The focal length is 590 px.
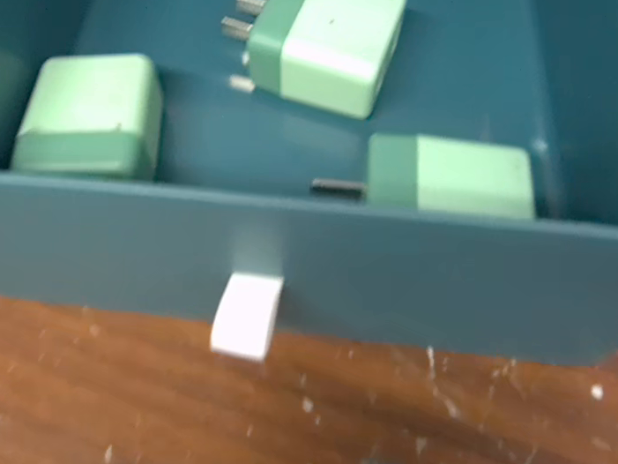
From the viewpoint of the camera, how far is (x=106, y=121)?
0.596ft

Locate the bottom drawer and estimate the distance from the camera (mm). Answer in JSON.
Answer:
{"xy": [354, 273], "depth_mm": 146}

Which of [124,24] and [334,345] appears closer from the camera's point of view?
[334,345]

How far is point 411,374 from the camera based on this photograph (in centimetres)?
18.2

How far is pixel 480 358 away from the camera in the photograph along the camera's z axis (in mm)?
186

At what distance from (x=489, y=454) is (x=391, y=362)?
0.032 meters

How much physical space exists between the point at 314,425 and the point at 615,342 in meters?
0.079

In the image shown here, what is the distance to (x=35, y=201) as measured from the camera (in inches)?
5.01

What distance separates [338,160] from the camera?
8.23 inches

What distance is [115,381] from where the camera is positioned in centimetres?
17.5

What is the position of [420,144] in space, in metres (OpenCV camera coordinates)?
(0.032, -0.025, 0.183)

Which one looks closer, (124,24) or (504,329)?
(504,329)

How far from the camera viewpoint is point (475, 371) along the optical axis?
0.184 meters

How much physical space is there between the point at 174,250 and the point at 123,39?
12.4cm

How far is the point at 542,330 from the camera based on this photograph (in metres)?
0.165

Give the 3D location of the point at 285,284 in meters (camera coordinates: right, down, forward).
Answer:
(-0.007, 0.012, 0.154)

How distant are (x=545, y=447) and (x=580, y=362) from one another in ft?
0.079

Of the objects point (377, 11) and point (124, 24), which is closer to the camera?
point (377, 11)
